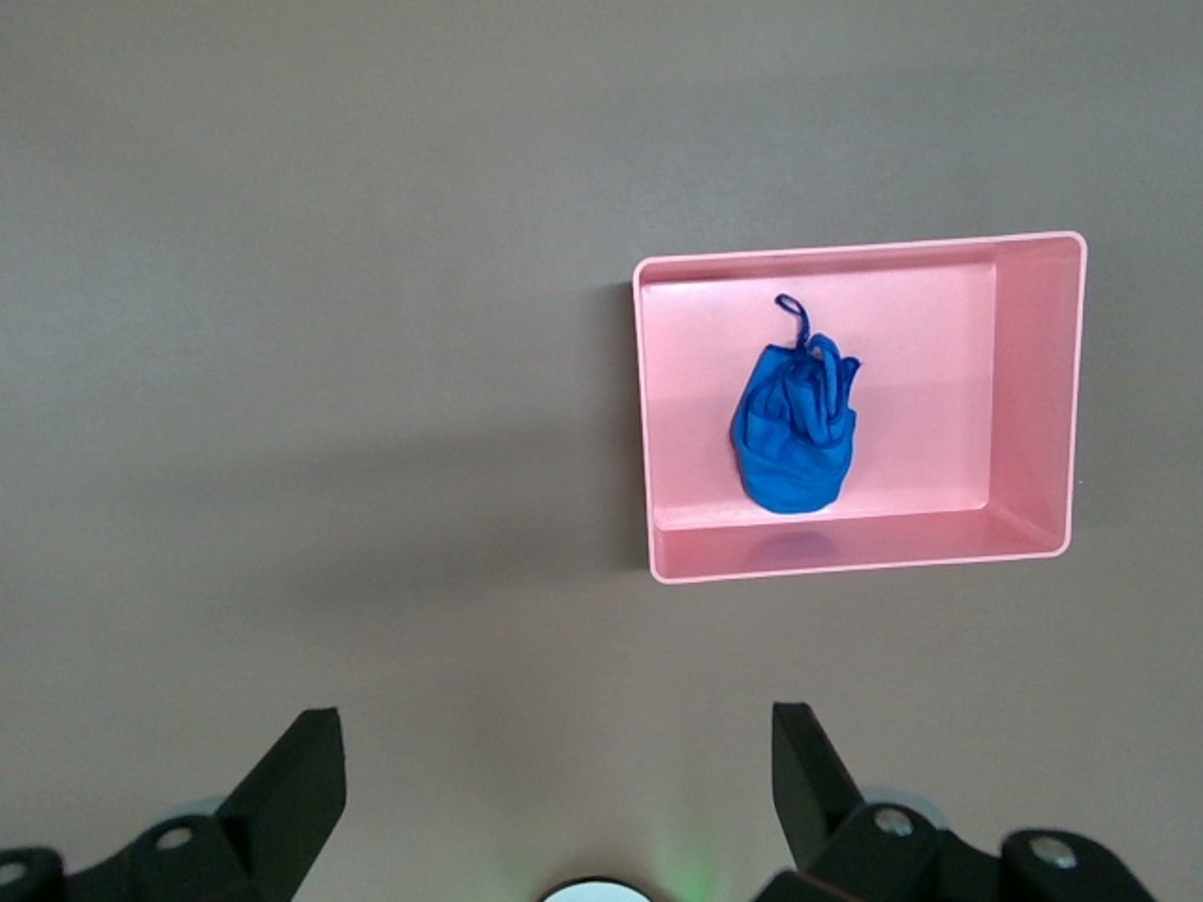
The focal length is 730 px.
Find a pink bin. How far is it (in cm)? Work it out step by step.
Location: (963, 329)
Edges: (643, 421), (1075, 394)
Size in the image = √((1075 - 643)² + (421 - 394)²) = 433 px
Physical size ≈ 33.1 cm
Distance from the camera = focal length × physical size / size in the image = 730 × 33.1 / 433 = 55.8 cm
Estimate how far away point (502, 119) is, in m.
0.577
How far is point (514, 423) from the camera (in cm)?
62.7
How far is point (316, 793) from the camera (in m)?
0.136
